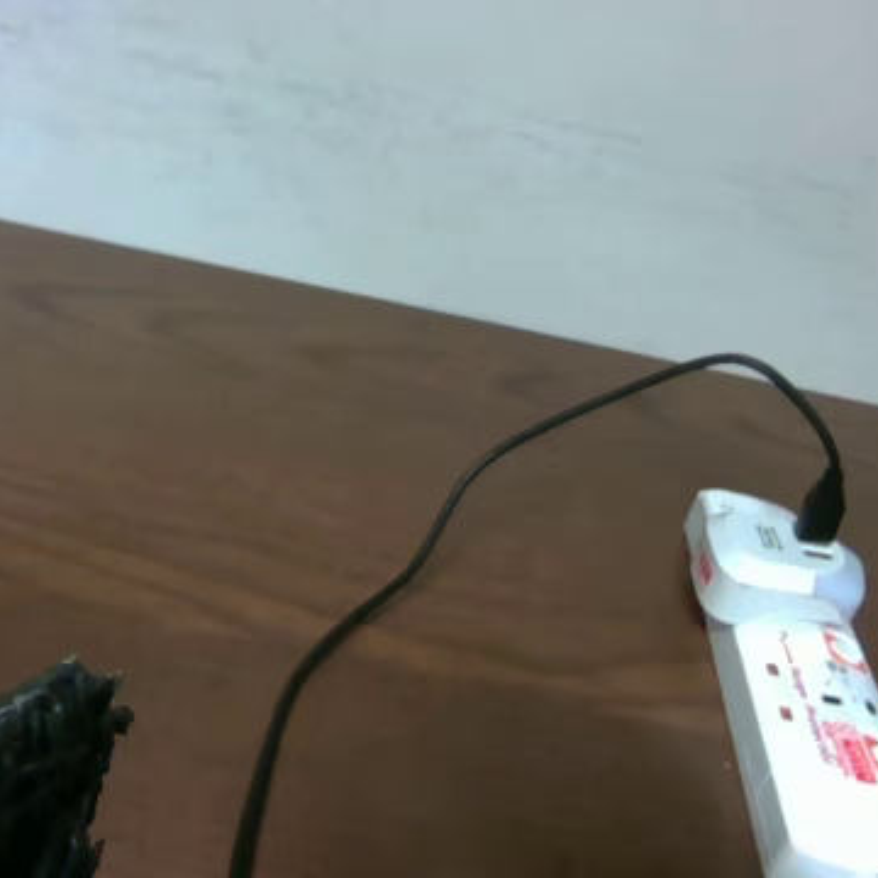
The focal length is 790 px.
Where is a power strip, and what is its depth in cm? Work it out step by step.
Pixel: (781, 586)
Edge pixels: (725, 704), (870, 670)
Apparent size = sqrt((870 - 725)**2 + (704 - 670)**2) = 149 px
Real size ~ 6.4 cm
Depth = focal length * real size / apparent size = 790 * 6.4 / 149 = 33.9 cm
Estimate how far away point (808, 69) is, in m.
0.508
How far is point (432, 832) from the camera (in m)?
0.269
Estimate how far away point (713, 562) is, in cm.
34.0
